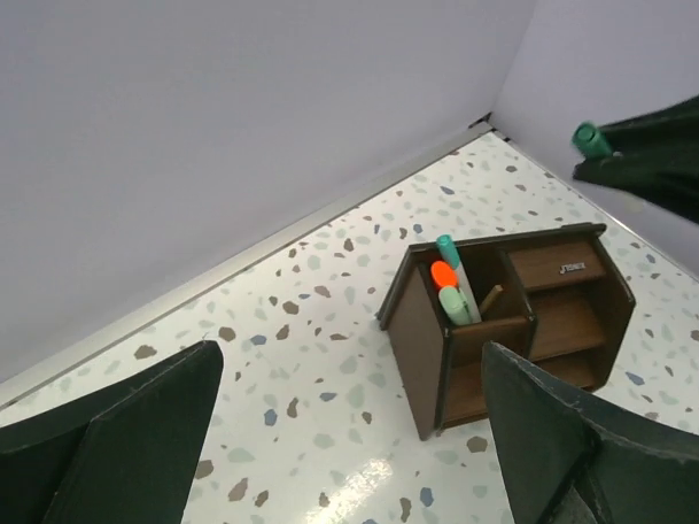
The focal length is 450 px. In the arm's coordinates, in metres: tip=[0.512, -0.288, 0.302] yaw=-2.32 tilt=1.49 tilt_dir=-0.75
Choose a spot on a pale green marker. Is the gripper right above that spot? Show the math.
Pale green marker: pixel (456, 305)
Where the gripper would land: (320, 511)
Gap right in the picture ≈ 0.085 m
Gap up in the picture ≈ 0.114 m
Picture right, in the arm's axes = (cos(yaw), sin(yaw)) = (cos(-2.32), sin(-2.32)) = (-0.681, -0.732)
Picture up, in the arm's axes = (-sin(yaw), cos(yaw)) = (0.732, -0.681)
Move = gap right * picture right + gap up * picture up = 0.085 * (-0.681, -0.732) + 0.114 * (0.732, -0.681) = (0.026, -0.140) m
Goal = tip + move = (0.512, -0.288) + (0.026, -0.140) = (0.538, -0.428) m
Distance to move = sqrt(0.026^2 + (-0.140)^2) = 0.142 m
Lined up (within 0.02 m)? 0.142 >= 0.02, so no
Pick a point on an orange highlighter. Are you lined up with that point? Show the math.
Orange highlighter: pixel (443, 272)
Where the gripper would land: (320, 511)
Gap right in the picture ≈ 0.081 m
Gap up in the picture ≈ 0.146 m
Picture right, in the arm's axes = (cos(yaw), sin(yaw)) = (cos(-2.32), sin(-2.32)) = (-0.681, -0.732)
Picture up, in the arm's axes = (-sin(yaw), cos(yaw)) = (0.732, -0.681)
Move = gap right * picture right + gap up * picture up = 0.081 * (-0.681, -0.732) + 0.146 * (0.732, -0.681) = (0.052, -0.159) m
Goal = tip + move = (0.512, -0.288) + (0.052, -0.159) = (0.564, -0.447) m
Distance to move = sqrt(0.052^2 + (-0.159)^2) = 0.167 m
Lined up (within 0.02 m)? 0.167 >= 0.02, so no
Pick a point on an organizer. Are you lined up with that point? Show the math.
Organizer: pixel (517, 322)
Where the gripper would land: (320, 511)
Gap right in the picture ≈ 0.145 m
Gap up in the picture ≈ 0.120 m
Picture right, in the arm's axes = (cos(yaw), sin(yaw)) = (cos(-2.32), sin(-2.32)) = (-0.681, -0.732)
Picture up, in the arm's axes = (-sin(yaw), cos(yaw)) = (0.732, -0.681)
Move = gap right * picture right + gap up * picture up = 0.145 * (-0.681, -0.732) + 0.120 * (0.732, -0.681) = (-0.011, -0.188) m
Goal = tip + move = (0.512, -0.288) + (-0.011, -0.188) = (0.501, -0.476) m
Distance to move = sqrt((-0.011)^2 + (-0.188)^2) = 0.188 m
Lined up (within 0.02 m)? 0.188 >= 0.02, so no
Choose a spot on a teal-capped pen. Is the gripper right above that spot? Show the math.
Teal-capped pen: pixel (448, 247)
Where the gripper would land: (320, 511)
Gap right in the picture ≈ 0.084 m
Gap up in the picture ≈ 0.165 m
Picture right, in the arm's axes = (cos(yaw), sin(yaw)) = (cos(-2.32), sin(-2.32)) = (-0.681, -0.732)
Picture up, in the arm's axes = (-sin(yaw), cos(yaw)) = (0.732, -0.681)
Move = gap right * picture right + gap up * picture up = 0.084 * (-0.681, -0.732) + 0.165 * (0.732, -0.681) = (0.064, -0.174) m
Goal = tip + move = (0.512, -0.288) + (0.064, -0.174) = (0.576, -0.462) m
Distance to move = sqrt(0.064^2 + (-0.174)^2) = 0.185 m
Lined up (within 0.02 m)? 0.185 >= 0.02, so no
